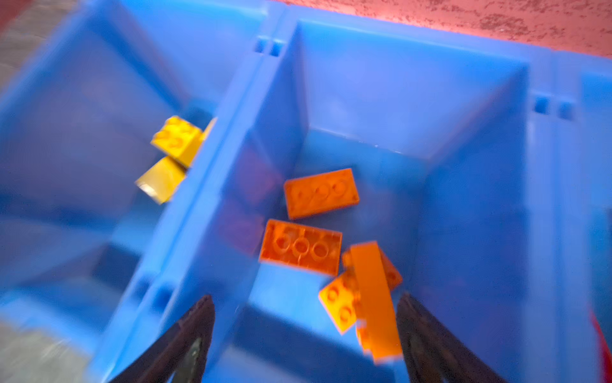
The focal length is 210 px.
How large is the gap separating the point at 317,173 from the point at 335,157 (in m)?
0.025

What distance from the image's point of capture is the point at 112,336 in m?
0.087

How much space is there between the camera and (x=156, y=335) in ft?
0.284

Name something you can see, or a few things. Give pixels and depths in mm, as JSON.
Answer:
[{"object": "blurred long orange lego", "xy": [373, 299], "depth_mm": 139}]

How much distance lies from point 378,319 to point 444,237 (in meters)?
0.068

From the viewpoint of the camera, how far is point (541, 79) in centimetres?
10.9

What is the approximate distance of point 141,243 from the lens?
211mm

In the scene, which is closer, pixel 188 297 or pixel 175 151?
pixel 188 297

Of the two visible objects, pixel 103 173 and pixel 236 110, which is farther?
pixel 103 173

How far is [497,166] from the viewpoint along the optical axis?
0.375 feet

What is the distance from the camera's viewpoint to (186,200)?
10.3 cm

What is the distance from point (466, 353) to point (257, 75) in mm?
143

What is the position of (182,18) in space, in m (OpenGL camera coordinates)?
(-0.092, 0.120, -0.164)

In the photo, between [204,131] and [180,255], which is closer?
[180,255]

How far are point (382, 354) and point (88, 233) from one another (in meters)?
0.256

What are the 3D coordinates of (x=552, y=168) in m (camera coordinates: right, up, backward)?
(0.111, 0.007, -0.095)

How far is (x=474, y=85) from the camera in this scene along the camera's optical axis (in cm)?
13.2

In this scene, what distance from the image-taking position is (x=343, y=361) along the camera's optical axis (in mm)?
169
